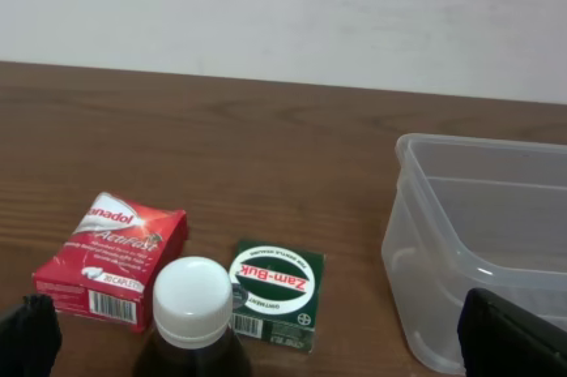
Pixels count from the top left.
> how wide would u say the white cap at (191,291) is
approximately 2.9 centimeters
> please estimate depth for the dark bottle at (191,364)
approximately 16.4 centimeters
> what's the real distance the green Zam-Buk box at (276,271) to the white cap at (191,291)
approximately 13.0 centimeters
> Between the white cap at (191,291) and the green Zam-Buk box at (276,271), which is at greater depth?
the green Zam-Buk box
